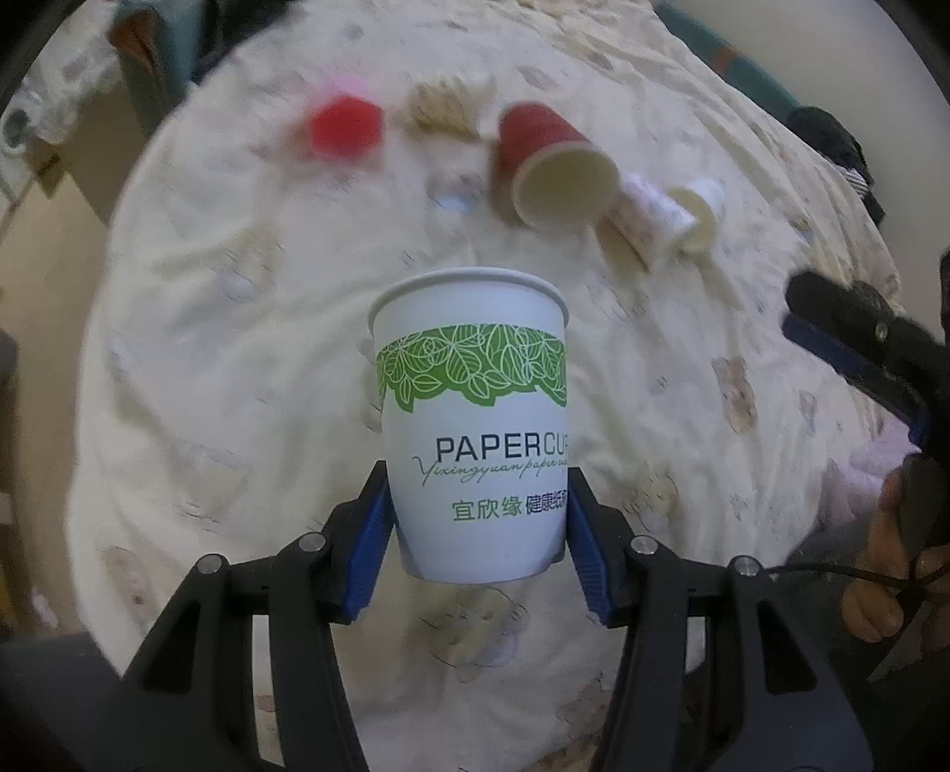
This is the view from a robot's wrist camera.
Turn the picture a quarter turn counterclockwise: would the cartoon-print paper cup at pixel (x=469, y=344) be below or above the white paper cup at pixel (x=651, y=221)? Below
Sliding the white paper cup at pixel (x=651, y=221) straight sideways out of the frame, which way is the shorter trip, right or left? Right
